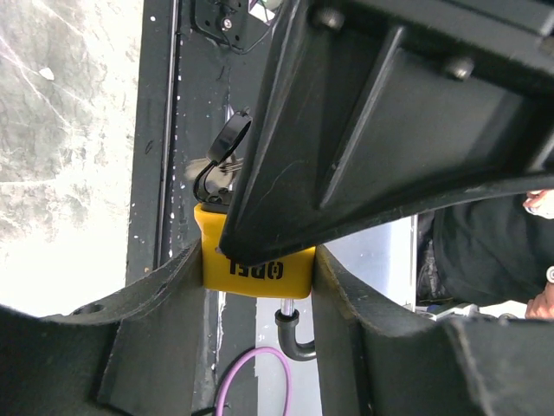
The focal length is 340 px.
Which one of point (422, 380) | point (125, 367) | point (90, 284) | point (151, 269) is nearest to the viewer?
point (422, 380)

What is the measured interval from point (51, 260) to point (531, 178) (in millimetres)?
315

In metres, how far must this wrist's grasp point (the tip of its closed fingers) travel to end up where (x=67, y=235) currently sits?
0.213

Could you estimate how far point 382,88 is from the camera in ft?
0.257

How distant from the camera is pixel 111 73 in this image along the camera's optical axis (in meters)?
0.303

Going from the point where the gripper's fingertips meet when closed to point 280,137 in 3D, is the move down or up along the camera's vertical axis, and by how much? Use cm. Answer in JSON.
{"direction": "up", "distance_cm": 3.7}

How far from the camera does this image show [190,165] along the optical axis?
0.340 meters

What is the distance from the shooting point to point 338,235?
0.096 m

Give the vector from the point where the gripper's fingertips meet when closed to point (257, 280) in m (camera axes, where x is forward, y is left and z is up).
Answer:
(-0.023, 0.001, -0.008)

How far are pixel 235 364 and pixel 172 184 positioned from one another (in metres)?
0.220

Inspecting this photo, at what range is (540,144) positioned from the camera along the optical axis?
0.071 m

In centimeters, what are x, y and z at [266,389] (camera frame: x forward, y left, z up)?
(43.1, 1.2, -22.9)

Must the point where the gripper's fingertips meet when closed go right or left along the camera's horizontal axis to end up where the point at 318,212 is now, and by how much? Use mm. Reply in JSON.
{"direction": "right", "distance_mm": 18}

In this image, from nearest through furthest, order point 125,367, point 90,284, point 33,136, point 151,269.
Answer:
1. point 125,367
2. point 33,136
3. point 90,284
4. point 151,269

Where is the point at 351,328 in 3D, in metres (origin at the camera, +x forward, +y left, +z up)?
(0.068, -0.015, -0.024)

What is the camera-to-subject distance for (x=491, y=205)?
83.6 centimetres

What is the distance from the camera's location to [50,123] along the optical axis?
271 mm

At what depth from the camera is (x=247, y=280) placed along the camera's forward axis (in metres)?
0.127

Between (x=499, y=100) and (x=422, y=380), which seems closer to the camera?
(x=422, y=380)

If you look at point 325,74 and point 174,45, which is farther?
point 174,45

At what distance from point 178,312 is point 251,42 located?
38.9 cm

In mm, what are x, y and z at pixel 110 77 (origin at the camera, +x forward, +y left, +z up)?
(302, 149, 119)

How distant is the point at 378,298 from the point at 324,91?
54 mm

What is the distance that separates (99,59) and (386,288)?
0.583 m

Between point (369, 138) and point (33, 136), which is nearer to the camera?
point (369, 138)

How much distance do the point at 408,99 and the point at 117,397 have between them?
0.089 meters

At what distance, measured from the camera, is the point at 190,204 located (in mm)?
358
